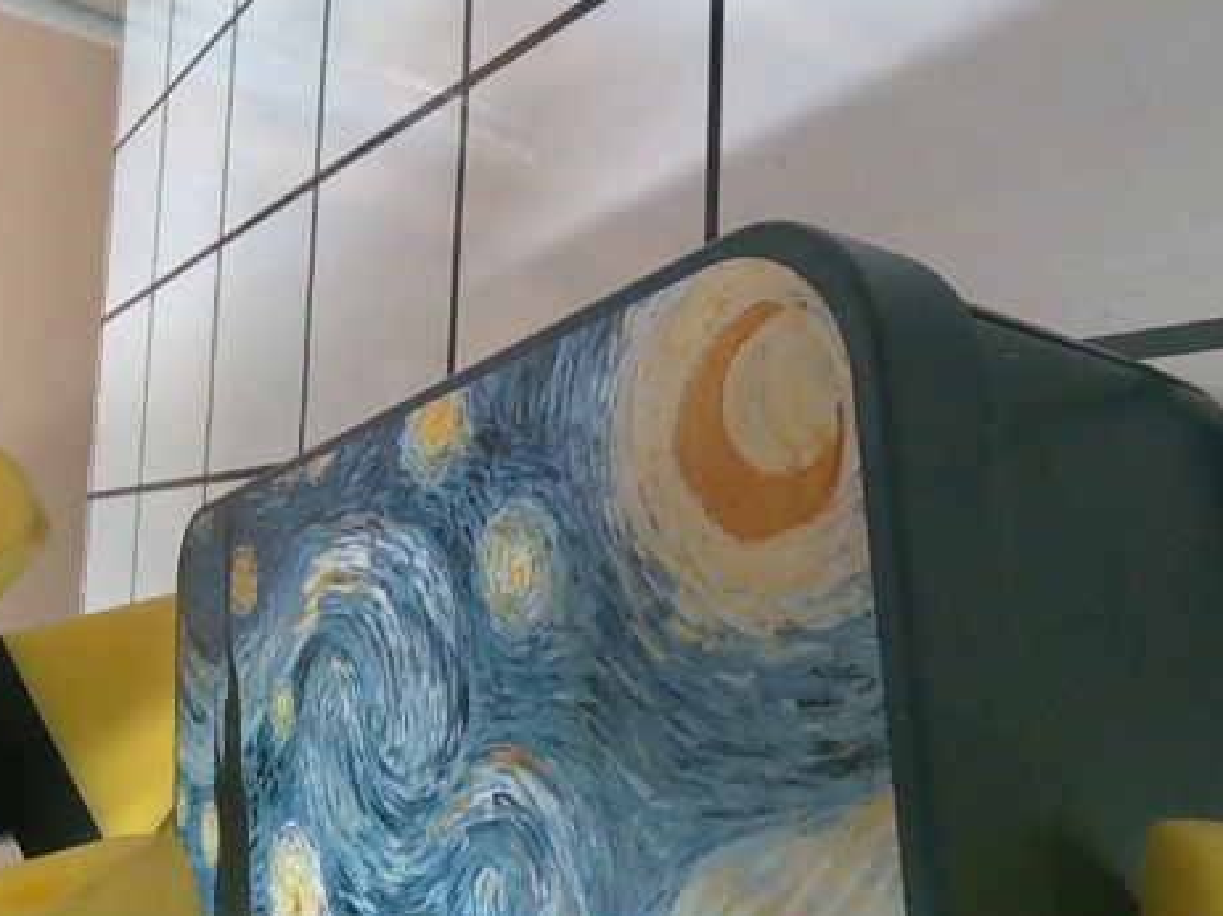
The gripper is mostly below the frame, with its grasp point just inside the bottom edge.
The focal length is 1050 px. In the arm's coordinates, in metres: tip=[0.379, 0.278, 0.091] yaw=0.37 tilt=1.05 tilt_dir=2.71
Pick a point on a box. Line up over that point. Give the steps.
Box: pixel (588, 729)
Going straight down, the gripper lands at: (660, 884)
Offset right in the picture ≈ -0.009 m
Offset up in the picture ≈ 0.014 m
Picture right, in the arm's axes = (cos(yaw), sin(yaw)) = (cos(0.37), sin(0.37)) = (0.932, 0.362)
Picture up, in the arm's axes = (-sin(yaw), cos(yaw)) = (-0.362, 0.932)
Move = offset right × picture right + offset up × picture up = -0.009 × (0.932, 0.362) + 0.014 × (-0.362, 0.932) = (-0.013, 0.010) m
Goal = tip + move = (0.379, 0.278) + (-0.013, 0.010) = (0.366, 0.288) m
Length of the move = √((-0.013)² + 0.010²) = 0.016 m
Lined up to begin with (within 0.02 m)? 0.016 < 0.02, so yes
